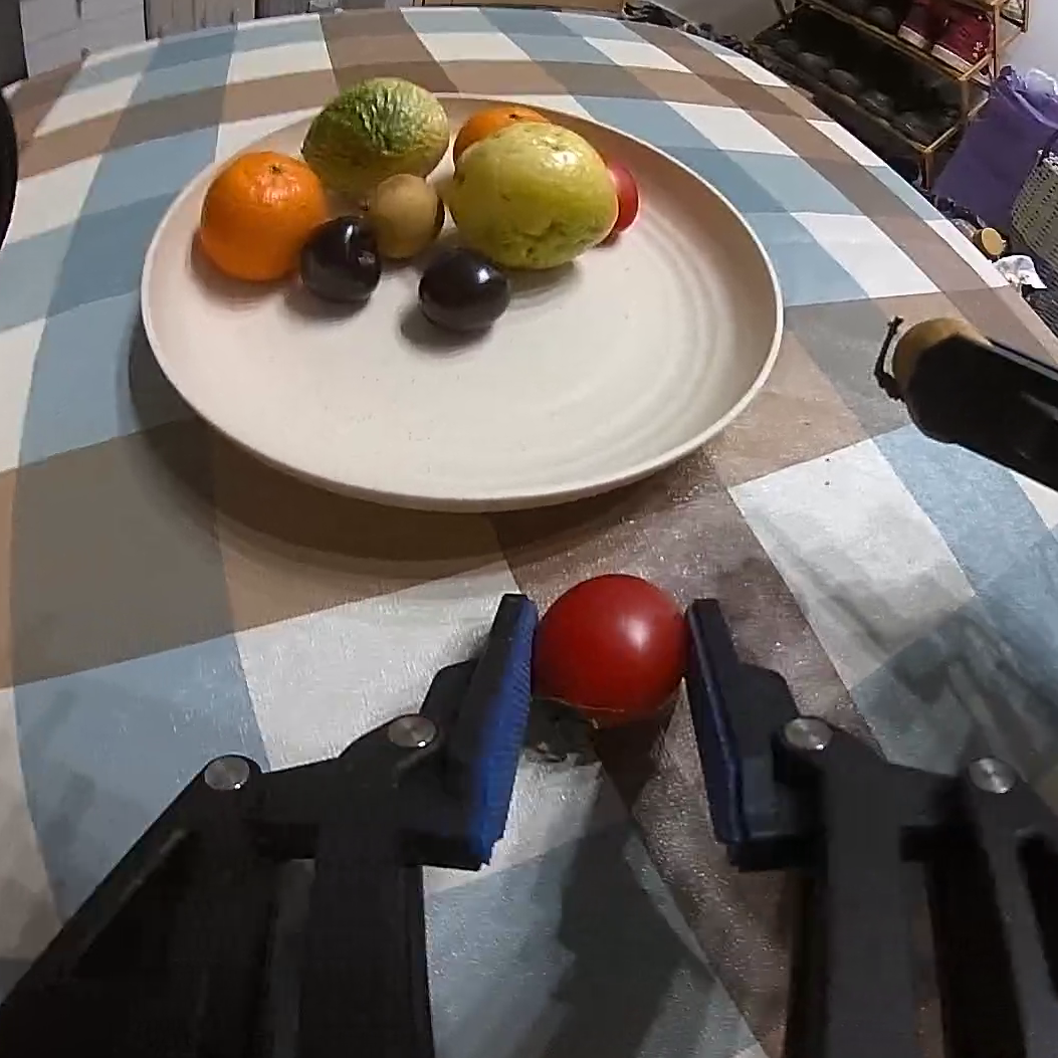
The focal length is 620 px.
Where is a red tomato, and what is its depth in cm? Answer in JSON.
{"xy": [614, 662], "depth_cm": 11.3}
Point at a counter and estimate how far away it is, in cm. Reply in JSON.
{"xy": [125, 590], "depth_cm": 12.2}
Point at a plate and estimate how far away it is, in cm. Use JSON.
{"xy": [466, 419], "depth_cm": 18.0}
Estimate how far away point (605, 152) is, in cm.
26.7
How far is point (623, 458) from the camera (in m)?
0.172
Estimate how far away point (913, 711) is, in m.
0.160
